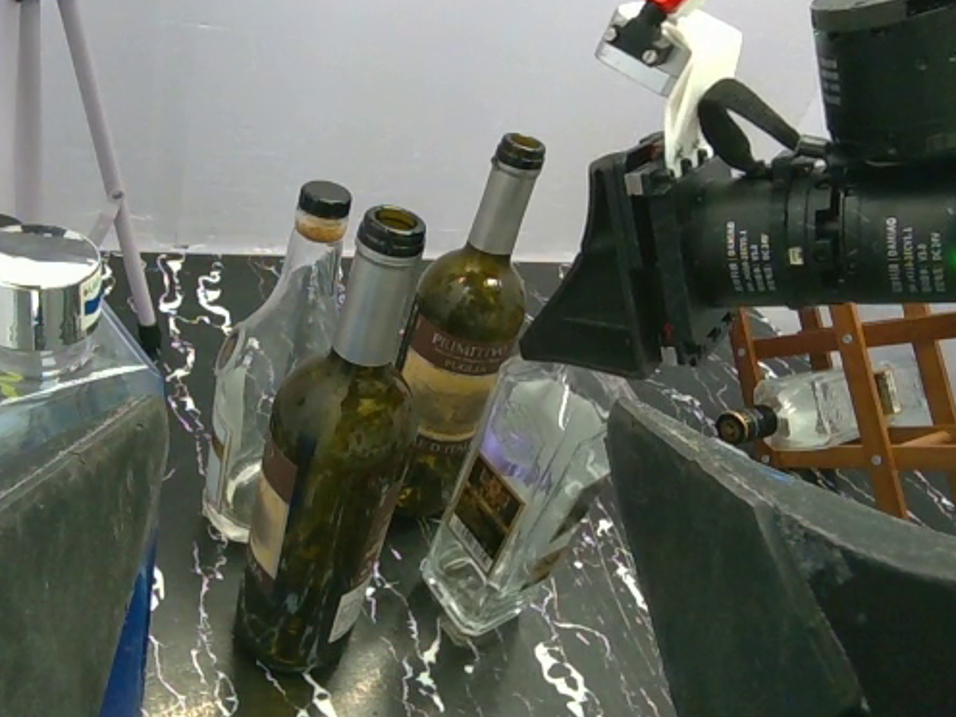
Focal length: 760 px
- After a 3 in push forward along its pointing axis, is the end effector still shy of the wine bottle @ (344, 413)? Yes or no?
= yes
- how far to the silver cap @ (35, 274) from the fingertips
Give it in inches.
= 4.5
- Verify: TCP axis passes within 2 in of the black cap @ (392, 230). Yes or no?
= no
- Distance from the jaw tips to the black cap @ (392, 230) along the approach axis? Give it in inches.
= 5.9
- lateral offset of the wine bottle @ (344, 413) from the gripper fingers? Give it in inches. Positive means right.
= -0.9
